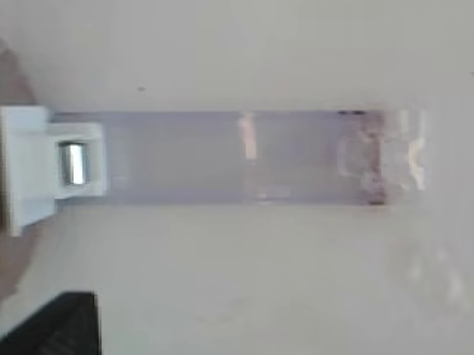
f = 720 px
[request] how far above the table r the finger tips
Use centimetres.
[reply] 14.0
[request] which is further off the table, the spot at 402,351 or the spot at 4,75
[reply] spot at 4,75
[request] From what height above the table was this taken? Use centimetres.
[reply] 25.9
